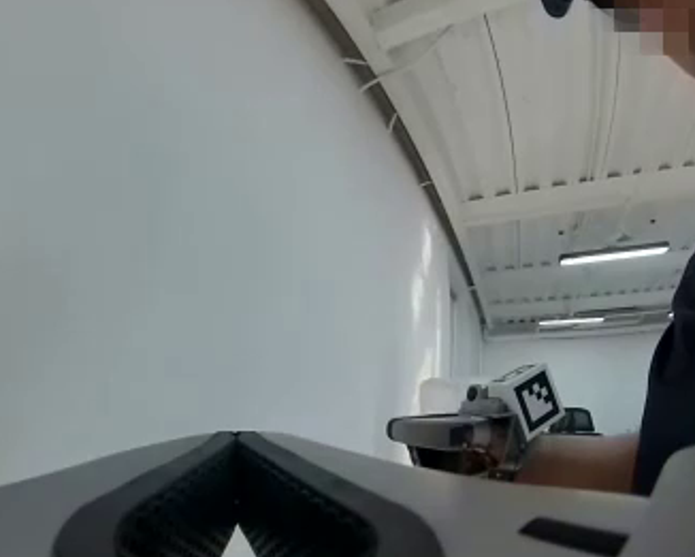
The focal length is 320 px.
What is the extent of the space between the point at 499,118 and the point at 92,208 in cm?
243.3

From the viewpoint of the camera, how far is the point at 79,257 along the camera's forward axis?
1.161ft

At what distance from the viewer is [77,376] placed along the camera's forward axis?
33.4cm

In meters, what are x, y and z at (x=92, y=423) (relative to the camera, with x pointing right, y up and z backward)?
(-0.352, -0.221, -0.345)

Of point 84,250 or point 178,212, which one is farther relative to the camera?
point 178,212

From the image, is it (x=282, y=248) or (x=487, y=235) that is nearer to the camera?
(x=282, y=248)

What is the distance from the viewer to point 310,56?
1.162 metres

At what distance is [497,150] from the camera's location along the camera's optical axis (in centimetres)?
240.9

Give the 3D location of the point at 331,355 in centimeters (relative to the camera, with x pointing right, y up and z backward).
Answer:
(-4.4, -23.8, -101.1)

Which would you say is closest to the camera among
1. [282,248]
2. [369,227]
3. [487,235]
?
[282,248]

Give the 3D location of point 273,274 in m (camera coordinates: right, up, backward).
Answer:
(-0.178, 0.011, -0.784)

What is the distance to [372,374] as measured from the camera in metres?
1.297

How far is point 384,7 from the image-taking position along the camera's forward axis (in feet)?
4.543

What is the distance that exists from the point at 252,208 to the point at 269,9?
82.3 centimetres

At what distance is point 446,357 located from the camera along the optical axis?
111.69 inches

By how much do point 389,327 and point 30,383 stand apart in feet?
4.530

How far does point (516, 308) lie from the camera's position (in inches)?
240.94

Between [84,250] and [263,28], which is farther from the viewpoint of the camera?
[263,28]

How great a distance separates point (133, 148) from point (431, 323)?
86.44 inches

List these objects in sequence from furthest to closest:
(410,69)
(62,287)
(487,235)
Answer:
1. (487,235)
2. (410,69)
3. (62,287)

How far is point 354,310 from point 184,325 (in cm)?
74.6

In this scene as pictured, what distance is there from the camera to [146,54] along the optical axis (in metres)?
0.480

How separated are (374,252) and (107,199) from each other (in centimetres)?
114.4
